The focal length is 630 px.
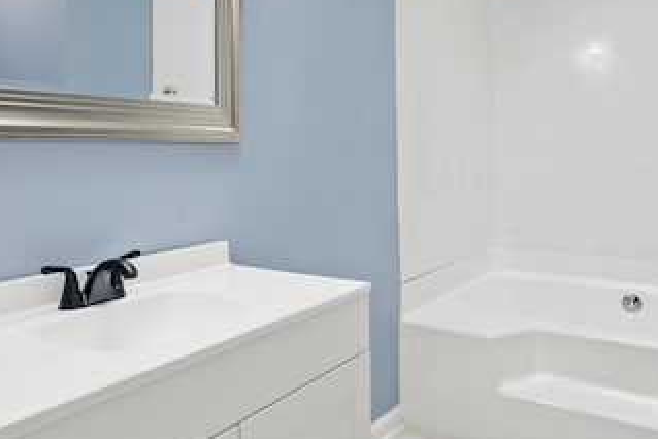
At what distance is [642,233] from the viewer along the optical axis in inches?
132

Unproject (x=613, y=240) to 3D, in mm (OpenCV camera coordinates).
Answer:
(1531, 98, 3433)

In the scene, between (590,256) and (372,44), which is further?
(590,256)

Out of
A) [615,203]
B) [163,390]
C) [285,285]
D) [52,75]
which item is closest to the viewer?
[163,390]

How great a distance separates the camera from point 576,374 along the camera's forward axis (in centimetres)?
276

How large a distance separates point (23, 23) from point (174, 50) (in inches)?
16.9

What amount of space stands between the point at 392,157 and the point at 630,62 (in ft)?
5.11

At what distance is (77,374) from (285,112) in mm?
1258

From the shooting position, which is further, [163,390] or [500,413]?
[500,413]

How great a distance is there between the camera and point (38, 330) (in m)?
1.29

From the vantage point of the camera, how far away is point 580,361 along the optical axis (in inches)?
108

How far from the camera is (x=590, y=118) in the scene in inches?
136

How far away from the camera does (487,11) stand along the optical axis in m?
3.61

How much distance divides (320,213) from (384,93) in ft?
2.18

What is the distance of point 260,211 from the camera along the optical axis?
202cm

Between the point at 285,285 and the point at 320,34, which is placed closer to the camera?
the point at 285,285

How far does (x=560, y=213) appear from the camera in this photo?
141 inches

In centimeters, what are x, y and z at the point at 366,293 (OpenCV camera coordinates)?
(10, 19, 166)

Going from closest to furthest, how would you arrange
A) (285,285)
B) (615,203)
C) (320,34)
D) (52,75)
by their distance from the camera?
(52,75) < (285,285) < (320,34) < (615,203)

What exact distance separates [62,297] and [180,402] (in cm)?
43

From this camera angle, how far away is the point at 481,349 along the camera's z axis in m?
2.65

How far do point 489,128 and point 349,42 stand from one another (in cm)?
158

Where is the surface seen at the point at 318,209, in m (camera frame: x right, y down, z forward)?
(-0.04, -0.04, 2.28)
